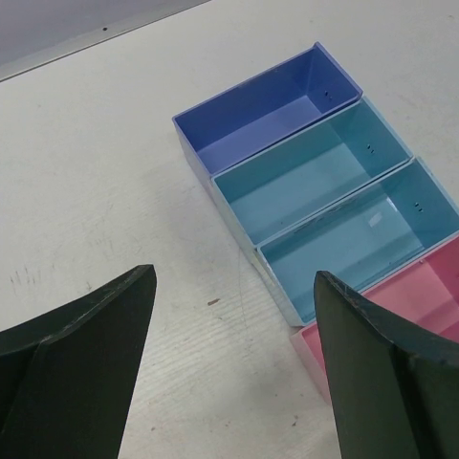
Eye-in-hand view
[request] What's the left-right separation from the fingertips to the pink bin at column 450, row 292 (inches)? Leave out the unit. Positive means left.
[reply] -8.0
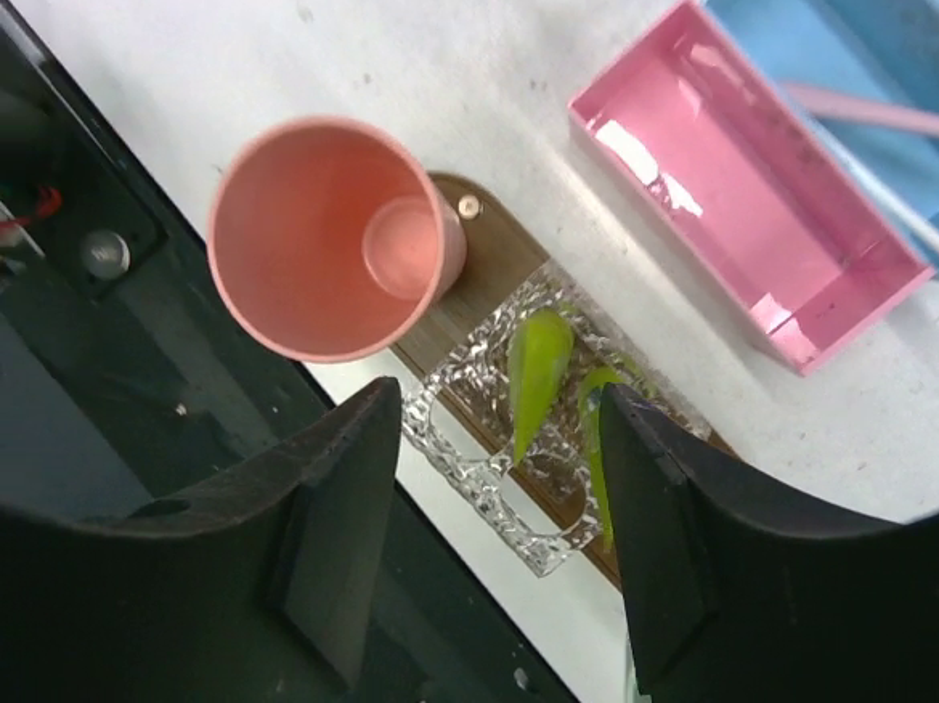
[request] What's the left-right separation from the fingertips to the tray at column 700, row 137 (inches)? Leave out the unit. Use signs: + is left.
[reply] -4.3
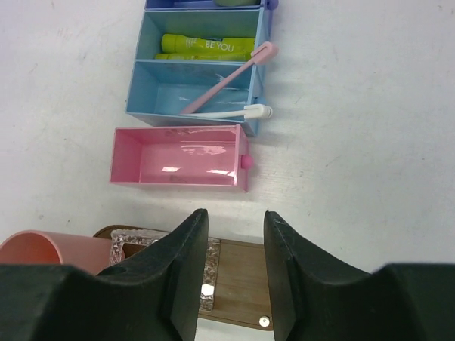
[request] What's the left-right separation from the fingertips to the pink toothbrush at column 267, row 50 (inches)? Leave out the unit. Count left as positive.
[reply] -1.3
